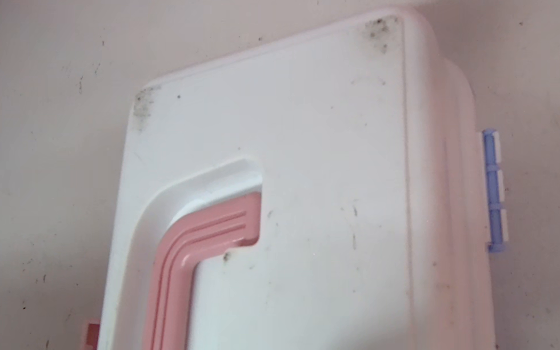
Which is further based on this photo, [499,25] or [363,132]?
[499,25]

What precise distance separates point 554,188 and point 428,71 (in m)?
0.132

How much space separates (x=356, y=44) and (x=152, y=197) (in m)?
0.097

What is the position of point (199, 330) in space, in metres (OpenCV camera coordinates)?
(-0.029, 0.054, 0.143)

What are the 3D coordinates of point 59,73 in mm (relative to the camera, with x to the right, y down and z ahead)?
(-252, -108, 522)

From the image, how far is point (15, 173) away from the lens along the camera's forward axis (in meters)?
0.511

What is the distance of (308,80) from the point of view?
139mm

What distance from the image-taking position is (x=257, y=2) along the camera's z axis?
1.212 ft

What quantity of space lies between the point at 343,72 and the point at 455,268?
70 millimetres

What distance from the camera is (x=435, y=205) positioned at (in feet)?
0.344

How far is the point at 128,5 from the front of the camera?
19.02 inches

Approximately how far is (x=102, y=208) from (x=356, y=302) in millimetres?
352

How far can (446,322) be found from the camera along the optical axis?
0.096m

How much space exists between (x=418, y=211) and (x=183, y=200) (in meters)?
0.095

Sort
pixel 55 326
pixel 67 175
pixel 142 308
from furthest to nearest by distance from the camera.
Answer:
pixel 67 175 → pixel 55 326 → pixel 142 308

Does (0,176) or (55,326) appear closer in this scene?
(55,326)

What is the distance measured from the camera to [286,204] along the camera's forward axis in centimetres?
12.9

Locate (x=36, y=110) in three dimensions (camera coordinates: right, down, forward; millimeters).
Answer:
(-283, -68, 529)

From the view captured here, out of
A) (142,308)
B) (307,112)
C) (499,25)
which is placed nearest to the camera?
(307,112)

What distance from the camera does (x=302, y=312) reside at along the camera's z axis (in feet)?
0.376

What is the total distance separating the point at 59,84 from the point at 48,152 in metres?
0.081

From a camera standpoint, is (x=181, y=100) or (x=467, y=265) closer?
(x=467, y=265)

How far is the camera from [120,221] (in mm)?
171
